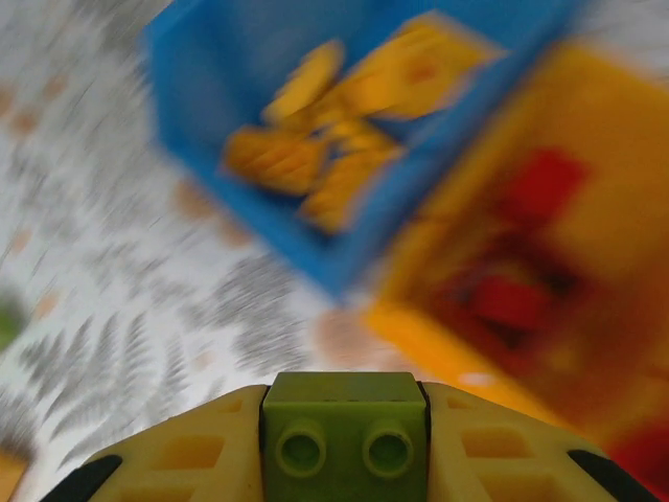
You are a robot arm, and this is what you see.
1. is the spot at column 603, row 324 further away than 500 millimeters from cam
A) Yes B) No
B
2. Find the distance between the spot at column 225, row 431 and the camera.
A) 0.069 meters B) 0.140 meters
A
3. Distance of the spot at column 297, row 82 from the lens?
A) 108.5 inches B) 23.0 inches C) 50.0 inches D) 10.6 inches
D
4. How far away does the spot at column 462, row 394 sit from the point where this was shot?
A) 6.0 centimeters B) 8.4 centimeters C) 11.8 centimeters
B
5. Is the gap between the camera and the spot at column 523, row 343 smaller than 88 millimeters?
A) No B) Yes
A
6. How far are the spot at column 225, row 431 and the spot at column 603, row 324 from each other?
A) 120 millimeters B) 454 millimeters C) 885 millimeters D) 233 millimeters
D
